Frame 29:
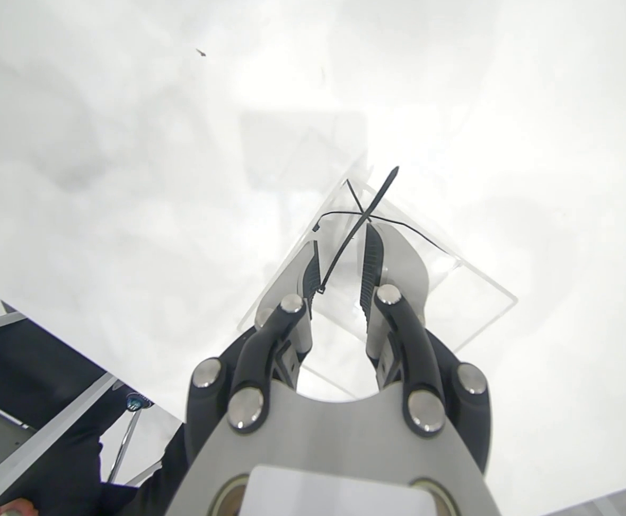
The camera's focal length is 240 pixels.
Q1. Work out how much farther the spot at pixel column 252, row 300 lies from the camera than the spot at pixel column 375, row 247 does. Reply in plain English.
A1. It's 7 cm deeper.

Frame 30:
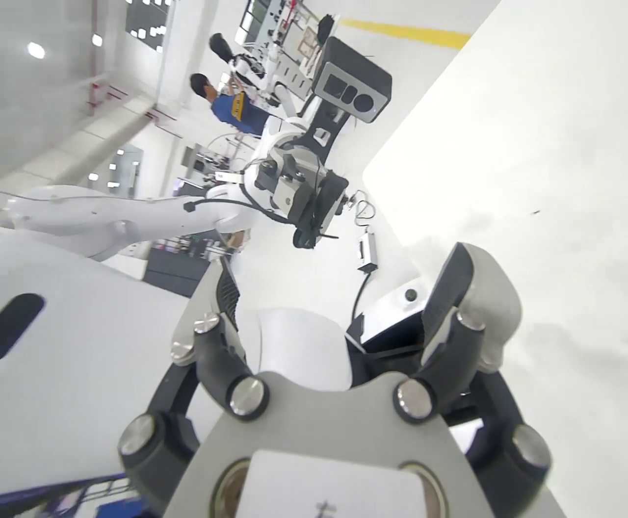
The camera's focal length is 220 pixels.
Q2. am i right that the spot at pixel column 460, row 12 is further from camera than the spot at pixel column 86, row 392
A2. yes

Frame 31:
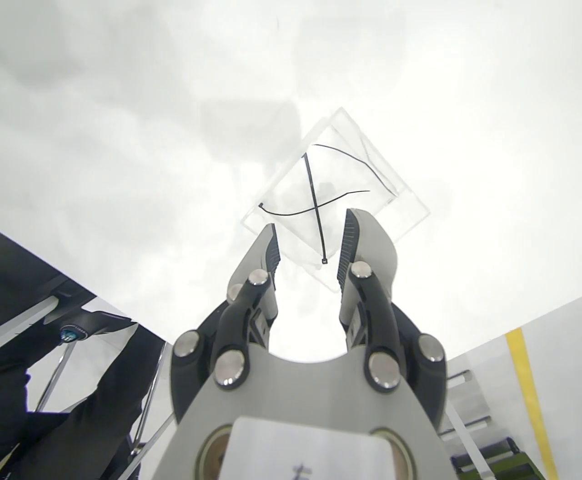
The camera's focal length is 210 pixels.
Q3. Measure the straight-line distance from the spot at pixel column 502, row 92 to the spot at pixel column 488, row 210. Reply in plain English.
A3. Best guess: 10 cm.

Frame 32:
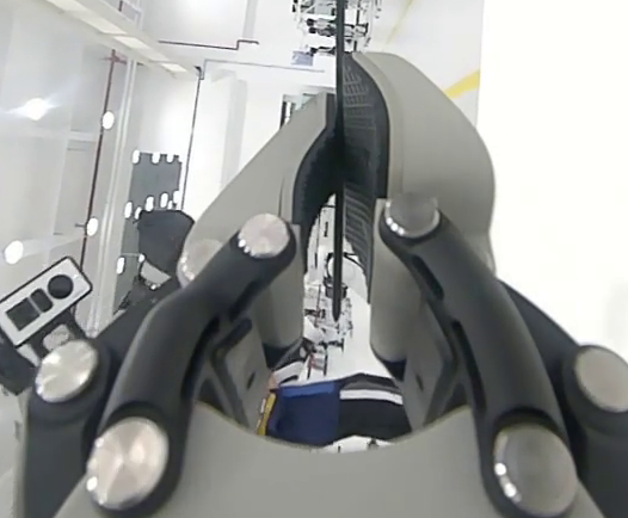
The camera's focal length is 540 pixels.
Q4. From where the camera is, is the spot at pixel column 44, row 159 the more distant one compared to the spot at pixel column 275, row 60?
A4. no

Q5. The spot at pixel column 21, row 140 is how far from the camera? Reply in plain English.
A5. Somewhere near 599 cm.

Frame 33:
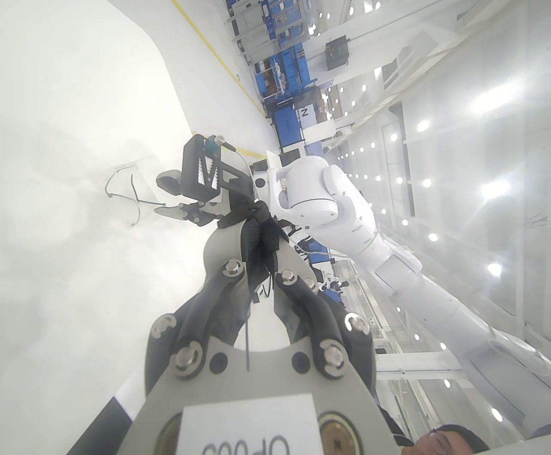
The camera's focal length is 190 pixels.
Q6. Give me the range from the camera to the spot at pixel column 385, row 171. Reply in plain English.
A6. 566 cm from the camera.

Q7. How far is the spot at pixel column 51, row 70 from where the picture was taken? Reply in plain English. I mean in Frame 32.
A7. Somewhere near 618 cm.

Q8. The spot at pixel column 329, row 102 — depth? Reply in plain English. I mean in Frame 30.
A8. 20 cm.

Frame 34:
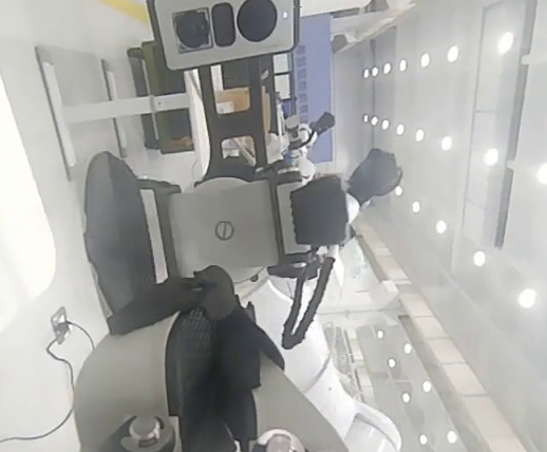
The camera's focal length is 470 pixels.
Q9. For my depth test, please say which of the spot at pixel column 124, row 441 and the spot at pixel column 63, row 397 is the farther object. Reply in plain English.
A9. The spot at pixel column 63, row 397, I'd say.

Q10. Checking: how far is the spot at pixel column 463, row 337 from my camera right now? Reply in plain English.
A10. Approximately 626 cm.

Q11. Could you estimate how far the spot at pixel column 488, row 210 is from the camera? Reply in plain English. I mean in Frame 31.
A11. I'd estimate 19 cm.

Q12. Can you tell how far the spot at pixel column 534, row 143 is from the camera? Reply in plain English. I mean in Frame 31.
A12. Somewhere near 16 cm.

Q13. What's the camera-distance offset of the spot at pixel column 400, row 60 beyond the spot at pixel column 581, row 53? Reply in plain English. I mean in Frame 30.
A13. Around 174 cm deeper.

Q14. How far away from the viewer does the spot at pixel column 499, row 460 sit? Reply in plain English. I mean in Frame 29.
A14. It's roughly 20 cm from the lens.

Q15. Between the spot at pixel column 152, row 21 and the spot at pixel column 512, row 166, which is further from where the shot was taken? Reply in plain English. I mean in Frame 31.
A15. The farther one is the spot at pixel column 512, row 166.

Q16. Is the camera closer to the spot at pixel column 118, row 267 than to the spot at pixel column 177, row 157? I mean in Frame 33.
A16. yes

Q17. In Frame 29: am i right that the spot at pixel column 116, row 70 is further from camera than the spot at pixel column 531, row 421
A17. no

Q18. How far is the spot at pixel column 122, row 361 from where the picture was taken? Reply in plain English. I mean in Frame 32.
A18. Depth: 9 cm.

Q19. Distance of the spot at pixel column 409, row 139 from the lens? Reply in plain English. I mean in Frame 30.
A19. The depth is 62 cm.

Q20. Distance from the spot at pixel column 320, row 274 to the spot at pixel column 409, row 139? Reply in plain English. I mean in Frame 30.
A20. About 157 cm apart.

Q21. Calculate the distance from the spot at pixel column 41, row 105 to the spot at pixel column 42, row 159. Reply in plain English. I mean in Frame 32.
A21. About 64 cm apart.

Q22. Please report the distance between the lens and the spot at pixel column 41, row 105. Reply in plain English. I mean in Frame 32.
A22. Estimated at 617 cm.

